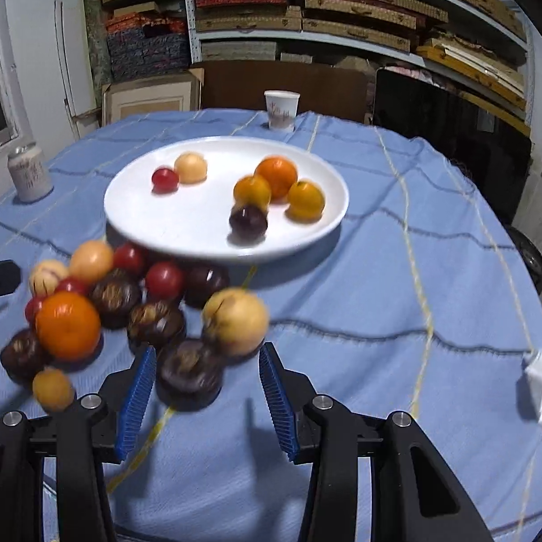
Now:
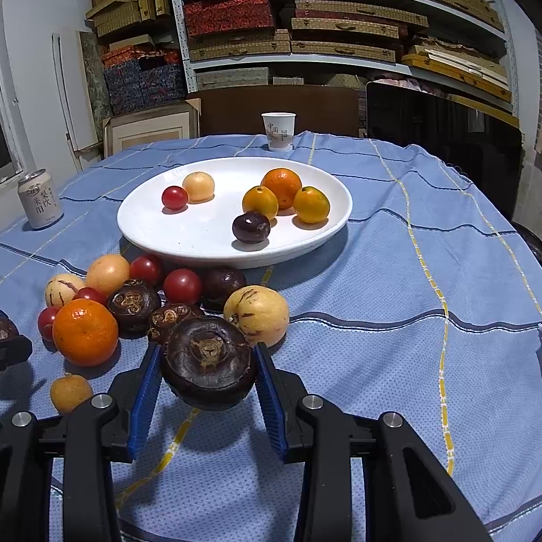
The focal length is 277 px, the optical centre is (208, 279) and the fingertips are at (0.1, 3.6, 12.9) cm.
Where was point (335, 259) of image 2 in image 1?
[325, 258]
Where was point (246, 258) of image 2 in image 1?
[231, 256]
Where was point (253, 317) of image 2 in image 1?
[230, 328]
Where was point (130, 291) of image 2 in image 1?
[112, 283]
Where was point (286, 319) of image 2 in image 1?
[265, 327]
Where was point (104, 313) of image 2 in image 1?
[86, 308]
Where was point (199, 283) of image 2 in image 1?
[181, 278]
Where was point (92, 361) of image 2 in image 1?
[74, 356]
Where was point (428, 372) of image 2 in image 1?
[403, 393]
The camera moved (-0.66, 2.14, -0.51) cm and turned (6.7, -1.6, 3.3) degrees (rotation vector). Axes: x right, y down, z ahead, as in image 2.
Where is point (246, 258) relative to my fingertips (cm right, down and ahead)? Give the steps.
Same point in image 1: (231, 256)
Lens distortion: small
With the camera's turn undone = (231, 256) rotated by (-6.7, 1.6, -3.3) degrees = (238, 287)
Disparity in y = 287 - 258 = 29 px
Pixels from centre = 287 - 279 = 8 px
Depth = (focal length * move down - pixels from centre * move ahead) / disparity = (277 * 2.14 - 8 * (-0.51)) / 29 = (592.78 - (-4.08)) / 29 = 596.86 / 29 = 20.6 cm
Right of the camera = (x - centre x) * depth / focal length = (246 - 208) * 20.6 / 277 = 2.8 cm
Down from the camera = (y - centre y) * depth / focal length = (258 - 279) * 20.6 / 277 = -1.6 cm
Offset = (right, down, depth) - fingertips = (2.8, -1.6, 20.6) - (0.1, 3.6, 12.9) = (2.7, -5.2, 7.7) cm
Between the fingers? no
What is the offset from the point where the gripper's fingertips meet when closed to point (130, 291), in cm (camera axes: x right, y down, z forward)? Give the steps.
Same point in image 1: (112, 283)
Lens distortion: small
With the camera's turn undone = (112, 283) rotated by (-6.7, 1.6, -3.3) degrees = (121, 321)
Disparity in y = 321 - 291 = 30 px
Pixels from centre = 321 - 279 = 42 px
Depth = (focal length * move down - pixels from centre * move ahead) / disparity = (277 * 2.14 - 42 * (-0.51)) / 30 = (592.78 - (-21.42)) / 30 = 614.2 / 30 = 20.5 cm
Right of the camera: about -6.0 cm
Down from the camera: about 0.9 cm
Offset = (right, down, depth) - fingertips = (-6.0, 0.9, 20.5) - (0.1, 3.6, 12.9) = (-6.1, -2.7, 7.6) cm
Between the fingers? no
